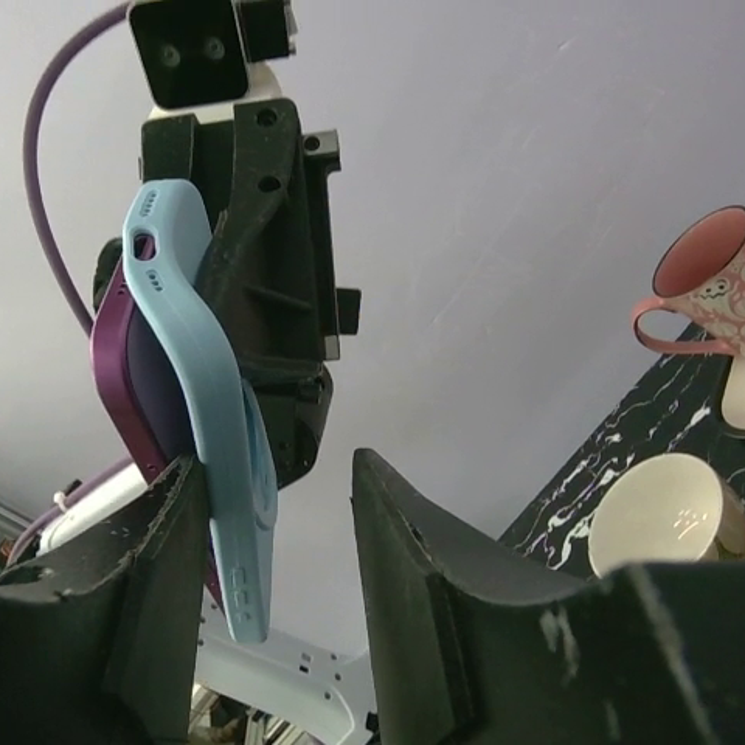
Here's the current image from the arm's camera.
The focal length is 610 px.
Operator: Fingertips to the purple phone at (140, 395): how far? Use a full sentence.
Robot: The gap between the jaw tips and the purple phone at (140, 395) is about 3.8 cm.
Operator: From the tips of the fingers, how far is it to the light-blue case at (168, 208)? Use a full sentence.
Robot: The distance from the fingertips to the light-blue case is 6.8 cm.
